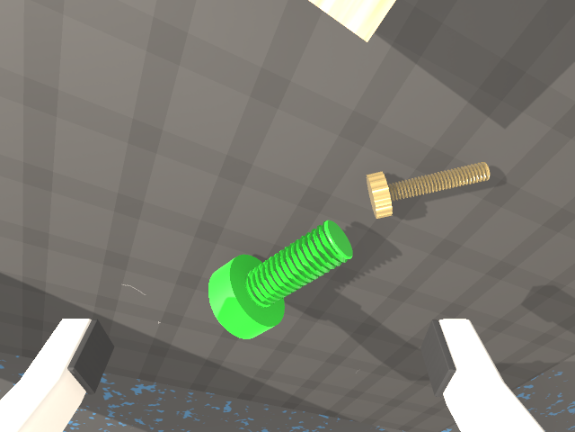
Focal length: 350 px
the bolt seen at (273, 280) observed depth (m): 0.158
depth reading for pixel (6, 13) (m): 0.116
pixel (541, 247) distance from lens (m): 0.184
